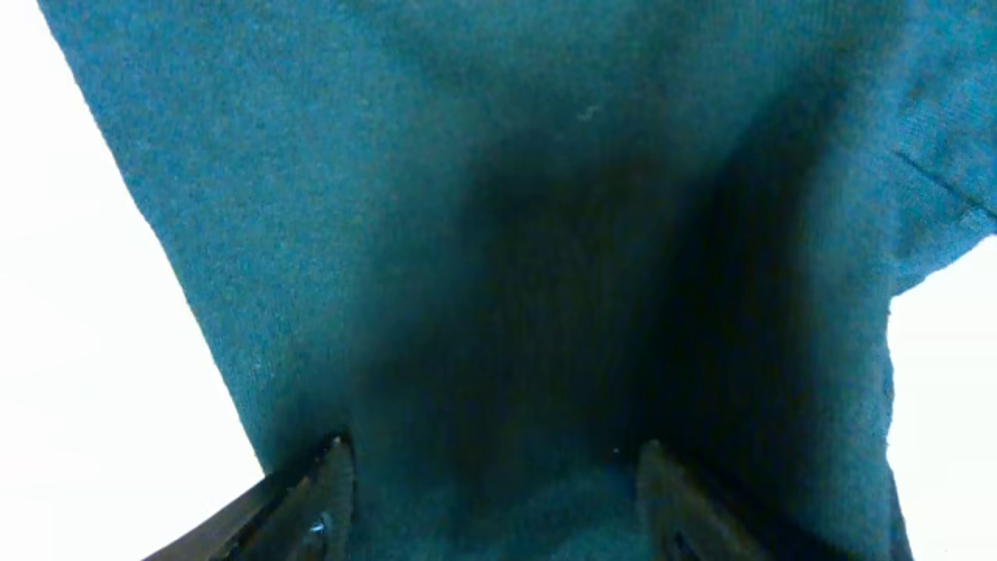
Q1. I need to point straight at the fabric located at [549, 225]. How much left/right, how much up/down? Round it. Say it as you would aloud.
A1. One centimetre to the right, four centimetres up

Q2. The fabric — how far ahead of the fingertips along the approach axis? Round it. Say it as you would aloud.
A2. One centimetre

